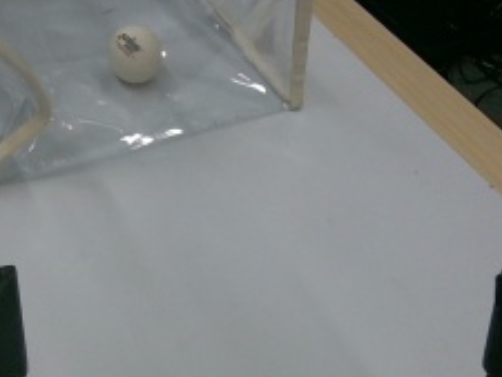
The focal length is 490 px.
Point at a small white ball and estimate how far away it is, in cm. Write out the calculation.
Location: (132, 43)
Edge pixels: (136, 27), (136, 83)
Apparent span = 83 - 27 = 56 px
True span: about 4.3 cm
Distance from the camera = focal length * true span / apparent span = 490 * 4.3 / 56 = 37.6 cm
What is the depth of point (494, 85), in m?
1.562
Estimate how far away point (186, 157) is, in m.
0.331
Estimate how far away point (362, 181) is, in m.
0.344
